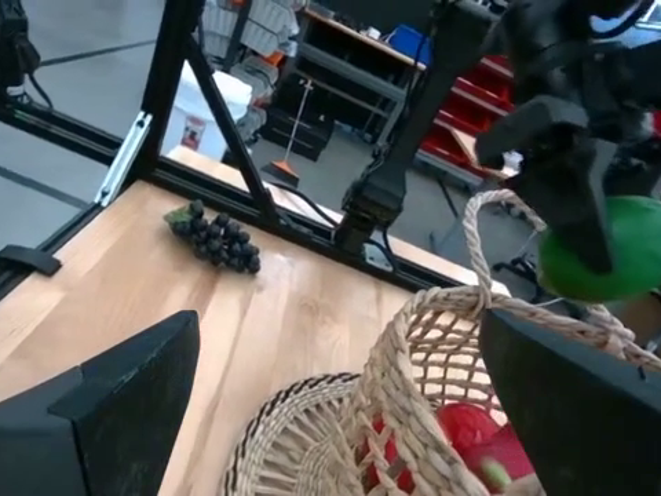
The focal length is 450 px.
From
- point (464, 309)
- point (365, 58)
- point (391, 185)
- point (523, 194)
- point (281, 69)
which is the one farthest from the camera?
point (365, 58)

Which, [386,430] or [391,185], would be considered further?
[391,185]

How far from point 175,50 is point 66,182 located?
5.441 ft

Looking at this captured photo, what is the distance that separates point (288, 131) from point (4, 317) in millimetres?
3164

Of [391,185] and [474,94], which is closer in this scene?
[391,185]

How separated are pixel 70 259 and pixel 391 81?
148.06 inches

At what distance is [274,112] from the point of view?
3.42 meters

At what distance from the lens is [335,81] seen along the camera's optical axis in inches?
146.08

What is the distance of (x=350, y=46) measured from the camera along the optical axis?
11.984ft

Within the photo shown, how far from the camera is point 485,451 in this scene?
1.092ft

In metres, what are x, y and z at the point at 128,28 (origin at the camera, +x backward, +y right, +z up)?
(-4.029, -1.894, 2.061)

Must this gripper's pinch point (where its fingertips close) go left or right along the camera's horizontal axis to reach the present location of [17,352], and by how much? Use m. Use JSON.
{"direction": "left", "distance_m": 0.276}

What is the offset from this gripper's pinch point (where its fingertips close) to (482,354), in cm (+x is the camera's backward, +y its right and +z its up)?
(0.0, 3.4, -0.6)

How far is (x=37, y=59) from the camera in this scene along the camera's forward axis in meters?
0.65

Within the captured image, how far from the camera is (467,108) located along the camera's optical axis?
3.88 metres

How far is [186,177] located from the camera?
0.71 meters

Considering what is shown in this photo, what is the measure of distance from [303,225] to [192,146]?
1689 mm

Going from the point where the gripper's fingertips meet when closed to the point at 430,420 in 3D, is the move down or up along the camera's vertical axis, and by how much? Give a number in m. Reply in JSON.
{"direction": "down", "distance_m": 0.073}

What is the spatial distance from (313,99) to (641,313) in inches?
112.46

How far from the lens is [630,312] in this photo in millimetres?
3264

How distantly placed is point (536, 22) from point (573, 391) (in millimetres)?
319

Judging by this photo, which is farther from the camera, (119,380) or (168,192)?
(168,192)

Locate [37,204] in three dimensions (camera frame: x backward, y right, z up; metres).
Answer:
(-1.720, -1.193, 0.177)

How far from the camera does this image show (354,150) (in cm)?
417.2

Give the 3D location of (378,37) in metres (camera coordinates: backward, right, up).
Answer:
(-3.645, 0.377, 1.699)

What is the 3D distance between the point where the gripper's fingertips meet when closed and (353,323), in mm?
521

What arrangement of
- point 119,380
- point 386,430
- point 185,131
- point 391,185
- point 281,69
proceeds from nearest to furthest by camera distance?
point 119,380, point 386,430, point 391,185, point 185,131, point 281,69
